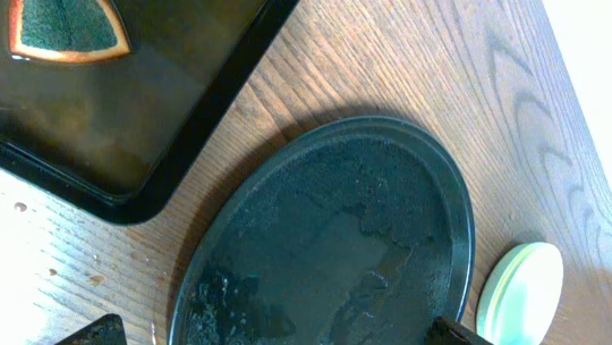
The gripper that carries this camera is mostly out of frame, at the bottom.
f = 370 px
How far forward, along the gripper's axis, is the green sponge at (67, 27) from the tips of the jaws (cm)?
roughly 13.1 cm
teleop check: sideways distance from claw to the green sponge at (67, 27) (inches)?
left 4.1 in
